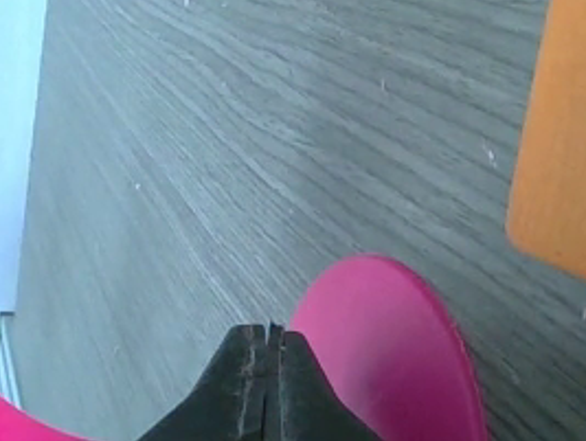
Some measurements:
Estimate how far point 508,439 lies from point 93,433 in the physical scene.
Answer: ~26.9 centimeters
Which sits further from the lens, point 93,433 or point 508,439?
Answer: point 93,433
Order point 378,349 and point 23,299 by distance to the camera: which is closest?
Answer: point 378,349
Could you tell me how far apart point 23,299 and point 286,86 really are?
Answer: ~42.4 centimeters
